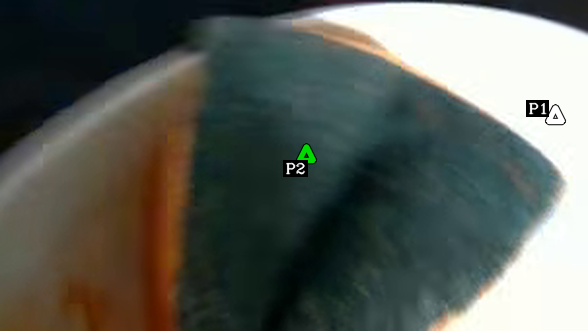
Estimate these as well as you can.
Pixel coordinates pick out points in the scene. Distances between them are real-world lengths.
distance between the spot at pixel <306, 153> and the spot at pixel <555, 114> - 5.5 centimetres
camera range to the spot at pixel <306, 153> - 10.4 centimetres
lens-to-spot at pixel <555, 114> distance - 12.8 centimetres
